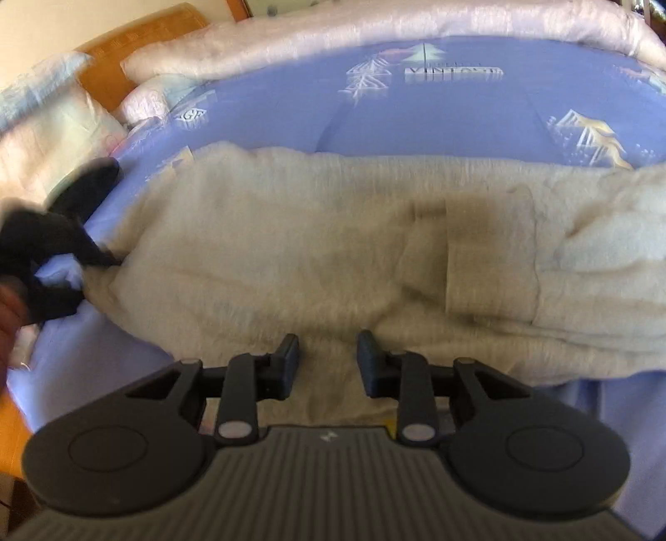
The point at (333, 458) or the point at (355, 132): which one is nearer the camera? Looks like the point at (333, 458).
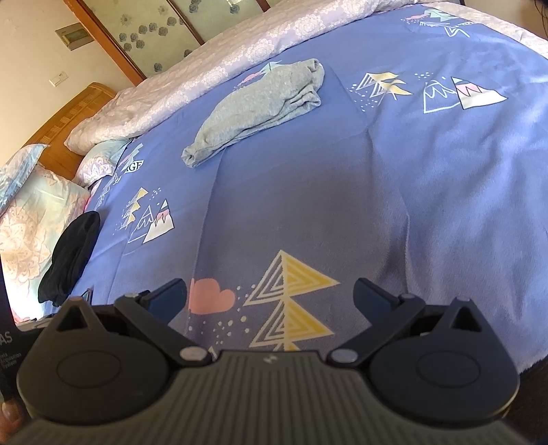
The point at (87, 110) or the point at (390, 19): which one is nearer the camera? Looks like the point at (390, 19).
